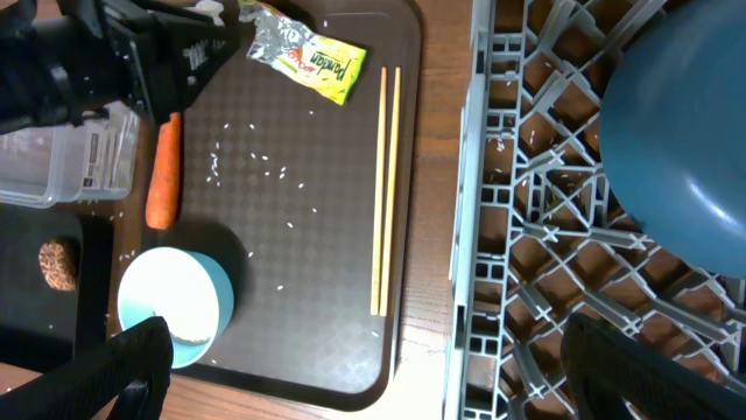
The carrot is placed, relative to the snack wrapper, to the left in this shot.
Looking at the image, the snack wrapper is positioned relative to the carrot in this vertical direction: up.
